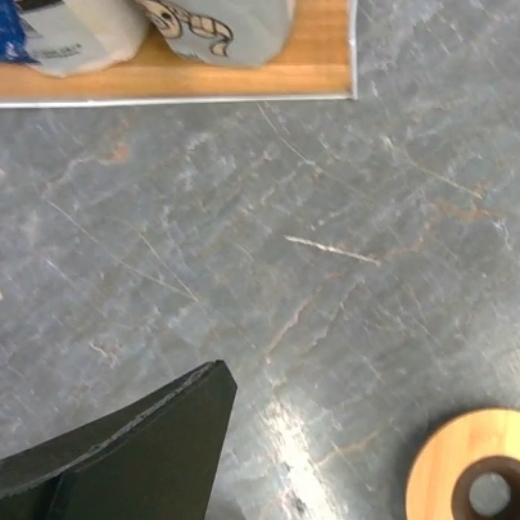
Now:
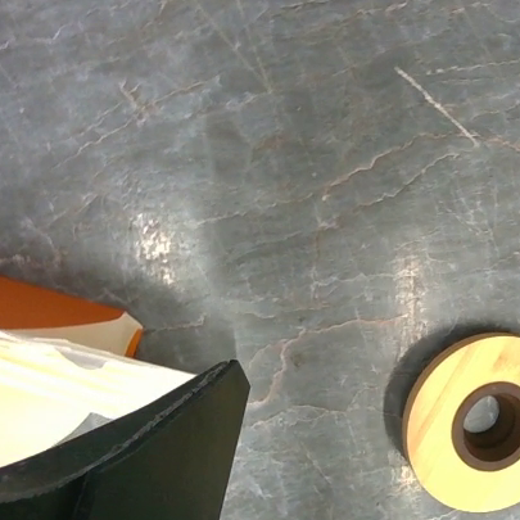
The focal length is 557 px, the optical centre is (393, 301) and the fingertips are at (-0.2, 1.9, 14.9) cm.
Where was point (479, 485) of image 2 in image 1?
out of view
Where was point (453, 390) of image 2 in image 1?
[440, 479]
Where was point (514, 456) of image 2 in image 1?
out of view
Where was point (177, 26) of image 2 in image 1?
[116, 286]
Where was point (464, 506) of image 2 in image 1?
out of view
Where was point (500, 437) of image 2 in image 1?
[513, 511]
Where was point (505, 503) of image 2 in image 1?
out of view
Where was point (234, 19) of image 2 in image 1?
[153, 262]
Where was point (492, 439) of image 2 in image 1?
[506, 516]
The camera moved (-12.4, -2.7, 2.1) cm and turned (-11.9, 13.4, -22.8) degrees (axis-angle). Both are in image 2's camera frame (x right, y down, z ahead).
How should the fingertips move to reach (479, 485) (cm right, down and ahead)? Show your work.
Match in image 1: out of view, so can't triangulate
Estimated depth ~ 36.3 cm
Right of the camera = (x - centre x) * depth / focal length = (479 - 393) * 36.3 / 557 = 5.6 cm
Down from the camera = (y - centre y) * depth / focal length = (485 - 301) * 36.3 / 557 = 12.0 cm
From the fingertips = (right, down, depth) - fingertips = (5.6, 12.0, 36.3) - (-0.2, 1.9, 14.9) = (5.8, 10.1, 21.4) cm
Between the fingers? no
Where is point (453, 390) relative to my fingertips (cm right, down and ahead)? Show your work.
Match in image 1: (440, 479)
Lens distortion: small
Corrected for the turn = (440, 479) rotated by (11.9, -13.4, 22.8) degrees = (264, 341)
Parallax in x = 264 - 453 = -189 px
Pixels from centre = 264 - 393 = -129 px
Depth = (focal length * move right - pixels from centre * move ahead) / parallax = (557 * (-12.4) - (-129) * 2.1) / (-189) = (-6906.8 - (-270.9)) / (-189) = -6635.9 / (-189) = 35.1 cm
Right of the camera = (x - centre x) * depth / focal length = (453 - 393) * 35.1 / 557 = 3.8 cm
Down from the camera = (y - centre y) * depth / focal length = (390 - 301) * 35.1 / 557 = 5.6 cm
From the fingertips = (right, down, depth) - fingertips = (3.8, 5.6, 35.1) - (-0.2, 1.9, 14.9) = (4.0, 3.7, 20.2) cm
Between the fingers? no
